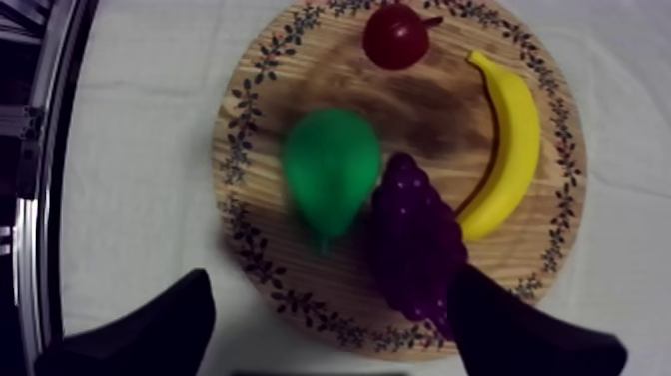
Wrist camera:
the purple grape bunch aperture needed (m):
0.063
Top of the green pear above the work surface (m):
0.051
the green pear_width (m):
0.059
